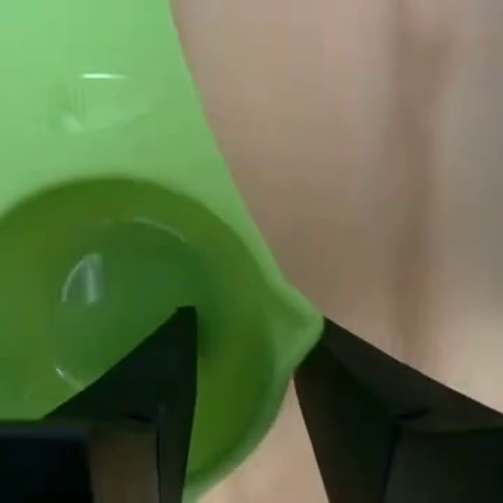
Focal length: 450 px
From the hand's current position, the green measuring cup is to the left.
In the camera picture, the jaws need to travel toward the green measuring cup by going up.
